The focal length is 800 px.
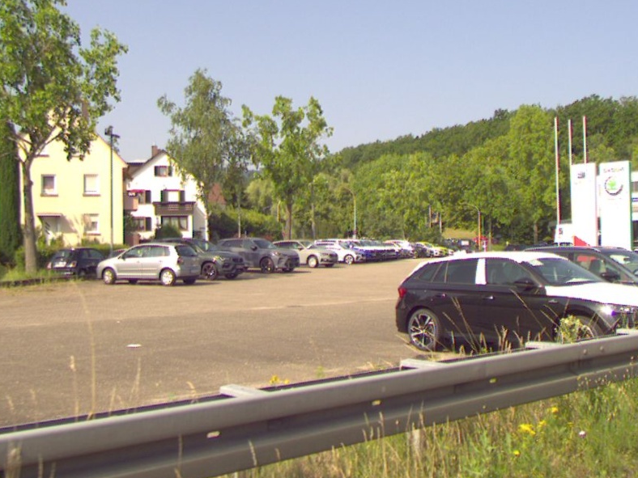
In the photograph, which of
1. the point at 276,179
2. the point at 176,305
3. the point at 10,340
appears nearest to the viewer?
the point at 10,340

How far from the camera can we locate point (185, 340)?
42.1ft

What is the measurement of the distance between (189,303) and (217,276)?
1268cm

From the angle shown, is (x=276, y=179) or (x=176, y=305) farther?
(x=276, y=179)

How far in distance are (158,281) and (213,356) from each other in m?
17.7

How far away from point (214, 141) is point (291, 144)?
15.9 meters

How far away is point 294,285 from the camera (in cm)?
2698

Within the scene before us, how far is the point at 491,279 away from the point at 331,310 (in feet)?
21.8

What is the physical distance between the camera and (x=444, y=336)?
12591 millimetres

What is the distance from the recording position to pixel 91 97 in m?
27.2

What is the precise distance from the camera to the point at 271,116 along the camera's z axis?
5757 cm

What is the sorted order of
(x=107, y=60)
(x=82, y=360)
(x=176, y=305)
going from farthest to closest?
(x=107, y=60) > (x=176, y=305) > (x=82, y=360)

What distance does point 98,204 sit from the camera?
188 feet

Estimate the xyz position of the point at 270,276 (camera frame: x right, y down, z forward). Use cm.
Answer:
(-199, 145, 3217)

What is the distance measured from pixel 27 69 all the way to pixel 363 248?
32.1 m

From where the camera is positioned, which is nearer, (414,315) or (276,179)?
(414,315)

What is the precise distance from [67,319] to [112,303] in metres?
3.71

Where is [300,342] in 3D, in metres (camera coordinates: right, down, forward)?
(-0.31, 1.60, 12.96)

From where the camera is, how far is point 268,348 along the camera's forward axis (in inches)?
480

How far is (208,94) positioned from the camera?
43869 millimetres

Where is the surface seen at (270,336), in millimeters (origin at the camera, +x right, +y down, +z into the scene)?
(-832, 1578, 13553)

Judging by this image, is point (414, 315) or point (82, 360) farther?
point (414, 315)

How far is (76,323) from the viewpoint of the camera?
14986 millimetres
